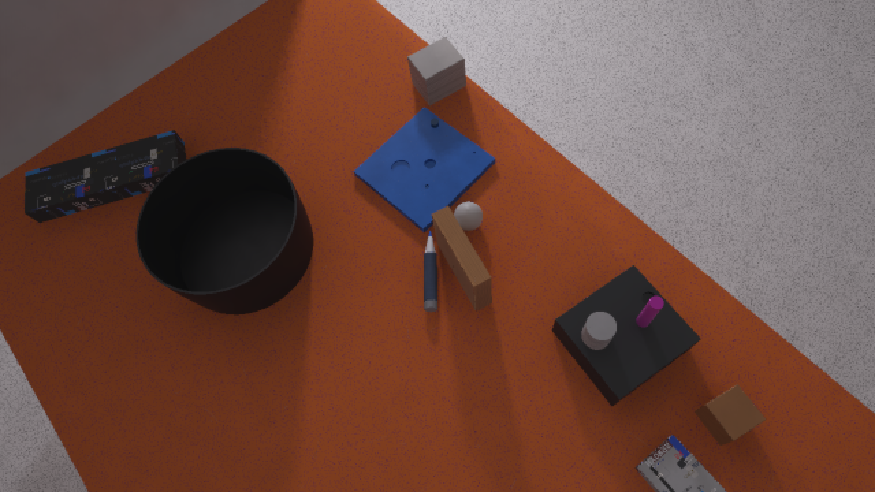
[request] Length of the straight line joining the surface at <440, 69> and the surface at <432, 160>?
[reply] 14 cm.
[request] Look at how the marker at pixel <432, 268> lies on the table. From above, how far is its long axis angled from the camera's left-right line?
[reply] 89 deg.
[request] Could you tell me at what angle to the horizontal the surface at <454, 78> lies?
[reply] 90 deg.
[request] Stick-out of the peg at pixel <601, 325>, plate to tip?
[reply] 4 cm.
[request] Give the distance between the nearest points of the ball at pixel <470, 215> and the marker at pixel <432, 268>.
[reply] 4 cm.
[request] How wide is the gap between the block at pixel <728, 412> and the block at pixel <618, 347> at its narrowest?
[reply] 6 cm.
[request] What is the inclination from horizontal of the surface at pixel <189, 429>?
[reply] 0 deg.
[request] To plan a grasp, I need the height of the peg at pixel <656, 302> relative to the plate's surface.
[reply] 7 cm.
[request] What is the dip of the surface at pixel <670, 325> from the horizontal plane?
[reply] 0 deg.
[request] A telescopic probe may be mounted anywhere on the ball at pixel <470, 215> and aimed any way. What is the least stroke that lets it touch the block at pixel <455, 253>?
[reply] 1 cm.
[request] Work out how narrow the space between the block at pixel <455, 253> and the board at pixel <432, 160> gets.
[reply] 3 cm.
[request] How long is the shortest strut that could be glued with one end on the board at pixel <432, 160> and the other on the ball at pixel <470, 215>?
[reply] 2 cm.
